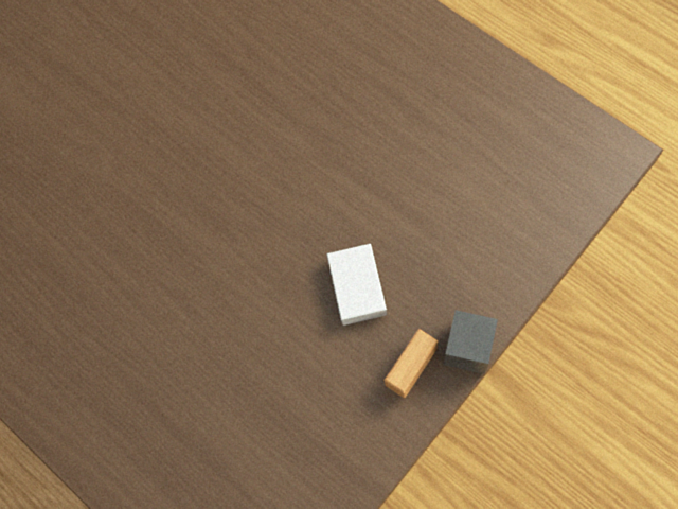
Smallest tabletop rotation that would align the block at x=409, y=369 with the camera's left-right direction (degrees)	55
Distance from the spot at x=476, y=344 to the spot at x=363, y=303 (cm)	12.3
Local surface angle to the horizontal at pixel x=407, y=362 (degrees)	0
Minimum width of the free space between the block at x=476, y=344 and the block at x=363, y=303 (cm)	6.8
